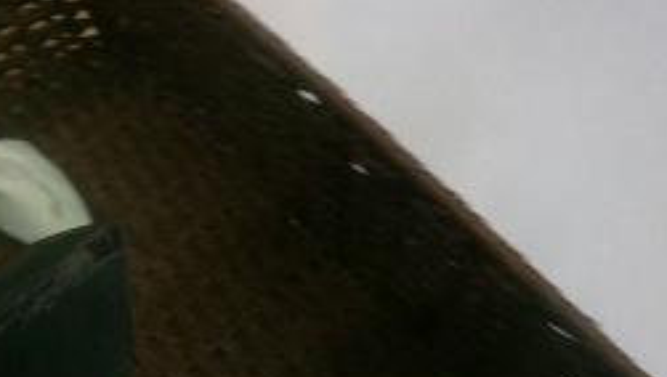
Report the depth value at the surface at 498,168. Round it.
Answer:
about 0.31 metres
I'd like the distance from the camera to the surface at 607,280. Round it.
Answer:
about 0.28 metres
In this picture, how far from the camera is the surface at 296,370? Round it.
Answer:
about 0.24 metres
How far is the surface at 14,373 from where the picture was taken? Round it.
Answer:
about 0.06 metres
